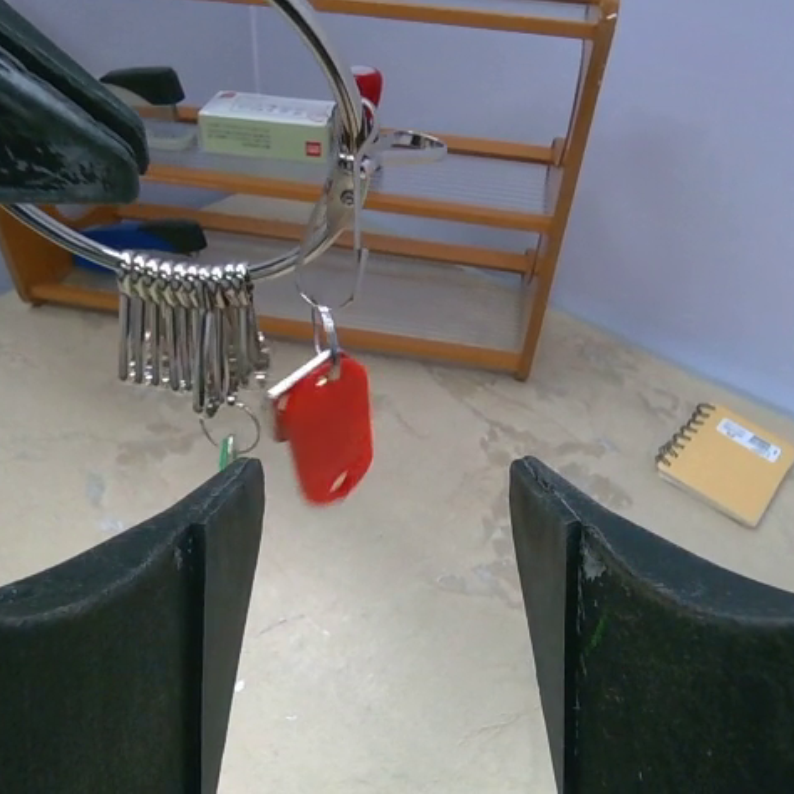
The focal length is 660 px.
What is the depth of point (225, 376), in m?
0.169
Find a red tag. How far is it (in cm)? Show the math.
Pixel: (322, 416)
Endpoints: (291, 447), (368, 416)
Span in the image = √((368 - 291)² + (447 - 416)²) = 83 px
Real span ≈ 1.9 cm
Distance = focal length · real span / span in the image = 660 · 1.9 / 83 = 15.1 cm
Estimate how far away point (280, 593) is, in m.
0.436
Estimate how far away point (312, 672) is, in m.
0.399
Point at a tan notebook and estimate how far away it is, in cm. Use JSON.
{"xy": [721, 458], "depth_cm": 52.8}
